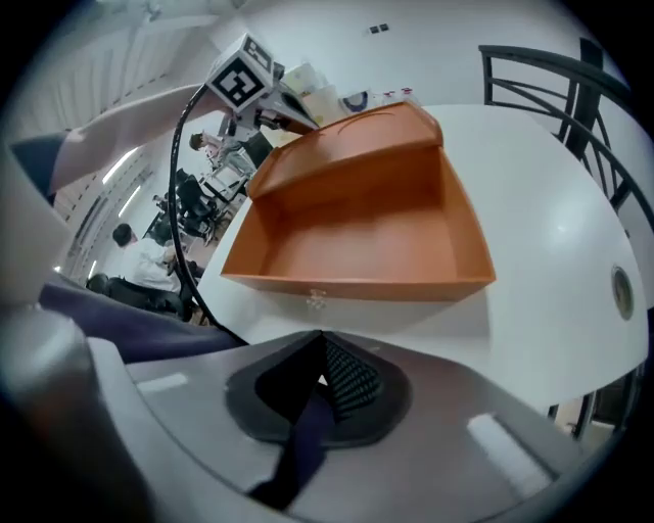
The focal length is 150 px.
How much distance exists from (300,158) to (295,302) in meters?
0.187

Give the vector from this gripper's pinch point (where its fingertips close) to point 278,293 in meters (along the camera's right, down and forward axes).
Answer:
(-0.054, -0.005, 0.083)

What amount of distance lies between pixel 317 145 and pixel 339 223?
116mm

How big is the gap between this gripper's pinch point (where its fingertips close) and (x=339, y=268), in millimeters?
77

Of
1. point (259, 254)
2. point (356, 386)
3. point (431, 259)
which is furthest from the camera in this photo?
point (259, 254)

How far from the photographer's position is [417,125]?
0.117 meters

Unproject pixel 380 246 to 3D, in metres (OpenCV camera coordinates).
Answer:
(0.058, -0.010, 0.159)

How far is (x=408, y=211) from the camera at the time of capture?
0.531 feet

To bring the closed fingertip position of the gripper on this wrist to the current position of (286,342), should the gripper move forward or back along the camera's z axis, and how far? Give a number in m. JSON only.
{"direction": "back", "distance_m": 0.023}

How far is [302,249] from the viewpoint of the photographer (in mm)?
205

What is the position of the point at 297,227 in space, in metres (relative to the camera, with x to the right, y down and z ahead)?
(-0.044, -0.045, 0.232)

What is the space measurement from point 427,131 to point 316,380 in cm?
23.5

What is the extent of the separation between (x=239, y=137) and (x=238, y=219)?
208 mm

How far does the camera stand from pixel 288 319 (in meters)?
0.165

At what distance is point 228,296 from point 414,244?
0.283m

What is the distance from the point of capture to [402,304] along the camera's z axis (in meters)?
0.125

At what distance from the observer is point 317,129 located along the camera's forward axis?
0.222 metres

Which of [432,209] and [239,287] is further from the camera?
[239,287]

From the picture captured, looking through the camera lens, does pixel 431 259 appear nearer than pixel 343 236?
Yes

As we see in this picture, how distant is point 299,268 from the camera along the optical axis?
0.192 m

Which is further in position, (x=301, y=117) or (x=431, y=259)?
(x=301, y=117)

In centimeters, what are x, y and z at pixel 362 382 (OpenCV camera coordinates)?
(1.8, 6.3, 6.3)

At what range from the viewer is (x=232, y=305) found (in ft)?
0.713

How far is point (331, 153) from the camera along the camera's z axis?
6.16 inches

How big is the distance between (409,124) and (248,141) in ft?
4.143

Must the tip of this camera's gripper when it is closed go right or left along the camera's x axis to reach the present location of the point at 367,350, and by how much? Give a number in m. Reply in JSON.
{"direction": "right", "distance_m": 0.029}

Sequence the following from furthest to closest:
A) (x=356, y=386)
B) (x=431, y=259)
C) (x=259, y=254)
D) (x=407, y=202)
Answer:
(x=259, y=254) → (x=407, y=202) → (x=431, y=259) → (x=356, y=386)
